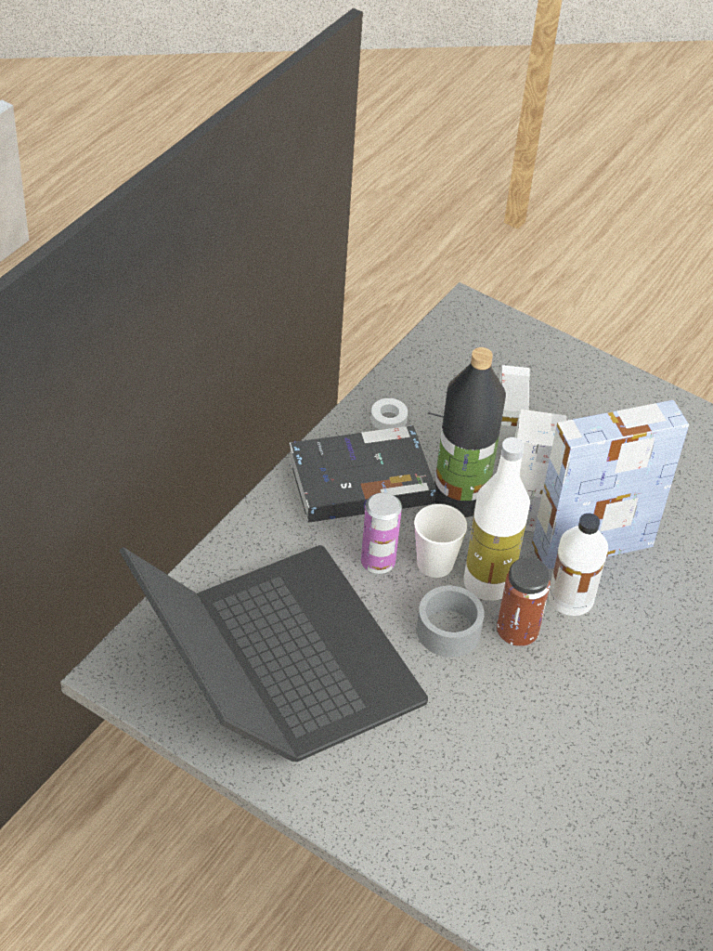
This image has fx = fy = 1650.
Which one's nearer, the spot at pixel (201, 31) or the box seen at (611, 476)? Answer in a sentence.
Weighing the spot at pixel (201, 31) against the box seen at (611, 476) for camera distance, the nearer is the box seen at (611, 476).

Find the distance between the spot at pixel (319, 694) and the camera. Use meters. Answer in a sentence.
The distance from the camera to the spot at pixel (319, 694) is 2.33 m.

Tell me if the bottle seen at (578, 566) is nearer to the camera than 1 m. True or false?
False

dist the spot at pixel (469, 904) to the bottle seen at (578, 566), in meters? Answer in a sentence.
Measured in 3D, the distance from the spot at pixel (469, 904) to the bottle seen at (578, 566) is 0.52 m.

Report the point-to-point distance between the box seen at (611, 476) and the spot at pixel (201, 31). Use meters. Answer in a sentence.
From the box seen at (611, 476) to the spot at pixel (201, 31) it is 2.64 m.

